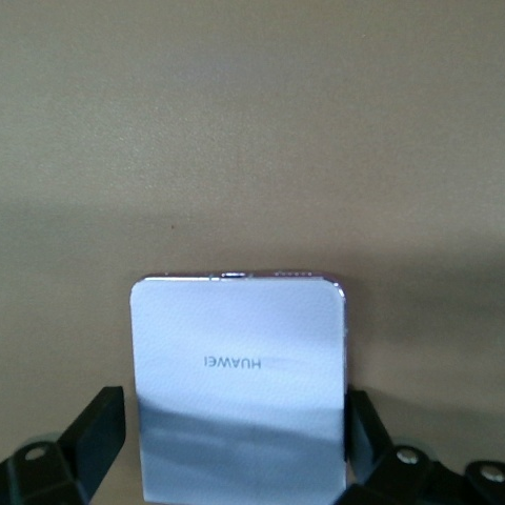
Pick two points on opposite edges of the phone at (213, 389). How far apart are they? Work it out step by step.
True span ≈ 7.4 cm
Opposite edges: (136, 389), (346, 389)
Span in the image = 346 - 136 = 210 px
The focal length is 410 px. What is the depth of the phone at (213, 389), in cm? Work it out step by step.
Distance = focal length * true span / span in the image = 410 * 7.4 / 210 = 14.4 cm
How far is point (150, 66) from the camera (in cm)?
14.8
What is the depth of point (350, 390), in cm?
14.5
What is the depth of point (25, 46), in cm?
15.2
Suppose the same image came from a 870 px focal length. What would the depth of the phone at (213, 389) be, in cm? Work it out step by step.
Distance = focal length * true span / span in the image = 870 * 7.4 / 210 = 30.7 cm
